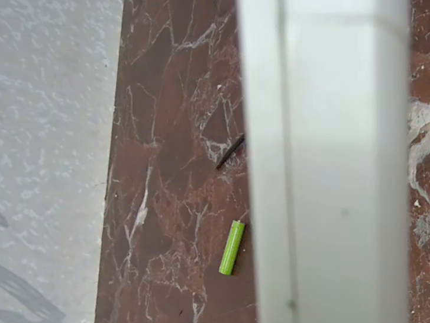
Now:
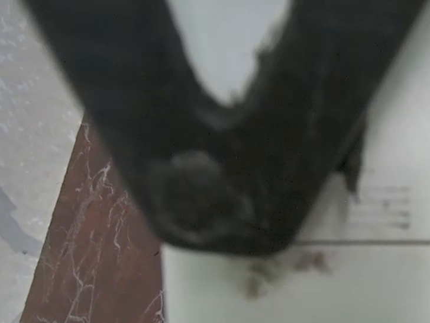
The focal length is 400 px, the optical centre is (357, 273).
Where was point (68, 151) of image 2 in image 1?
[97, 254]
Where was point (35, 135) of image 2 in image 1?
[68, 248]
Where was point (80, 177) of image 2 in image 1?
[110, 271]
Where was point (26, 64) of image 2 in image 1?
[50, 191]
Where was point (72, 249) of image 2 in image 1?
out of view
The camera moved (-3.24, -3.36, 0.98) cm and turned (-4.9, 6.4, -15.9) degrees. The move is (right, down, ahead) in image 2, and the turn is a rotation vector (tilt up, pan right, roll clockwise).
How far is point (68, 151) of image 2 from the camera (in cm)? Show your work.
Match in image 1: (97, 254)
Lens distortion: small, but non-square pixels can throw off triangulation
Depth ~ 47.9 cm
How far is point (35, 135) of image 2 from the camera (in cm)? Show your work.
Match in image 1: (68, 248)
Lens distortion: small, but non-square pixels can throw off triangulation
Depth ~ 45.0 cm
